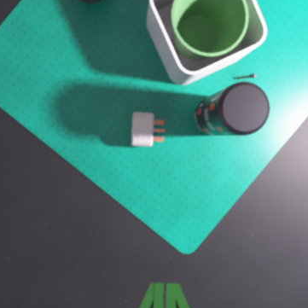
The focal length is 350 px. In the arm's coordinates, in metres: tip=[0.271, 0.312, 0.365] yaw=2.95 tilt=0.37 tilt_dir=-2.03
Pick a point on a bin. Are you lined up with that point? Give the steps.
Bin: pixel (164, 9)
Going straight down, the gripper lands at: (140, 179)
Gap right in the picture ~ 0.029 m
Gap up in the picture ~ 0.225 m
Picture right, in the arm's axes = (cos(yaw), sin(yaw)) = (cos(2.95), sin(2.95)) = (-0.982, 0.190)
Picture up, in the arm's axes = (-sin(yaw), cos(yaw)) = (-0.190, -0.982)
Move = gap right * picture right + gap up * picture up = 0.029 * (-0.982, 0.190) + 0.225 * (-0.190, -0.982) = (-0.071, -0.215) m
New position = tip + move = (0.271, 0.312) + (-0.071, -0.215) = (0.200, 0.097) m
Distance to move = sqrt((-0.071)**2 + (-0.215)**2) = 0.226 m
Lined up (within 0.02 m)? 0.226 >= 0.02, so no
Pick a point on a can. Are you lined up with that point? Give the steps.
Can: pixel (233, 111)
Going straight down, the gripper lands at: (140, 179)
Gap right in the picture ~ 0.087 m
Gap up in the picture ~ 0.084 m
Picture right, in the arm's axes = (cos(yaw), sin(yaw)) = (cos(2.95), sin(2.95)) = (-0.982, 0.190)
Picture up, in the arm's axes = (-sin(yaw), cos(yaw)) = (-0.190, -0.982)
Move = gap right * picture right + gap up * picture up = 0.087 * (-0.982, 0.190) + 0.084 * (-0.190, -0.982) = (-0.101, -0.066) m
New position = tip + move = (0.271, 0.312) + (-0.101, -0.066) = (0.170, 0.246) m
Distance to move = sqrt((-0.101)**2 + (-0.066)**2) = 0.121 m
Lined up (within 0.02 m)? 0.121 >= 0.02, so no
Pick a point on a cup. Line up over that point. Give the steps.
Cup: pixel (208, 17)
Going straight down, the gripper lands at: (140, 179)
Gap right in the picture ~ 0.087 m
Gap up in the picture ~ 0.214 m
Picture right, in the arm's axes = (cos(yaw), sin(yaw)) = (cos(2.95), sin(2.95)) = (-0.982, 0.190)
Picture up, in the arm's axes = (-sin(yaw), cos(yaw)) = (-0.190, -0.982)
Move = gap right * picture right + gap up * picture up = 0.087 * (-0.982, 0.190) + 0.214 * (-0.190, -0.982) = (-0.126, -0.194) m
New position = tip + move = (0.271, 0.312) + (-0.126, -0.194) = (0.145, 0.118) m
Distance to move = sqrt((-0.126)**2 + (-0.194)**2) = 0.231 m
Lined up already (within 0.02 m)? 0.231 >= 0.02, so no
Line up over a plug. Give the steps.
Plug: pixel (145, 129)
Going straight down, the gripper lands at: (140, 179)
Gap right in the picture ~ 0.004 m
Gap up in the picture ~ 0.067 m
Picture right, in the arm's axes = (cos(yaw), sin(yaw)) = (cos(2.95), sin(2.95)) = (-0.982, 0.190)
Picture up, in the arm's axes = (-sin(yaw), cos(yaw)) = (-0.190, -0.982)
Move = gap right * picture right + gap up * picture up = 0.004 * (-0.982, 0.190) + 0.067 * (-0.190, -0.982) = (-0.017, -0.065) m
New position = tip + move = (0.271, 0.312) + (-0.017, -0.065) = (0.254, 0.247) m
Distance to move = sqrt((-0.017)**2 + (-0.065)**2) = 0.067 m
Lined up already (within 0.02 m)? 0.067 >= 0.02, so no
